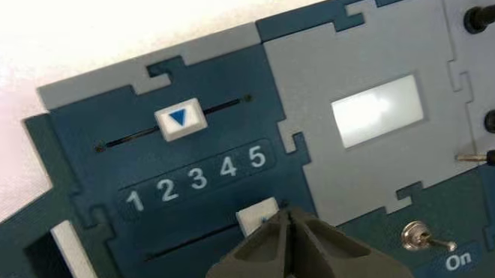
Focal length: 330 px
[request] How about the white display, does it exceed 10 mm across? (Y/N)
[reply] Y
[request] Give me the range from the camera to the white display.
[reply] I'd estimate 168 mm.
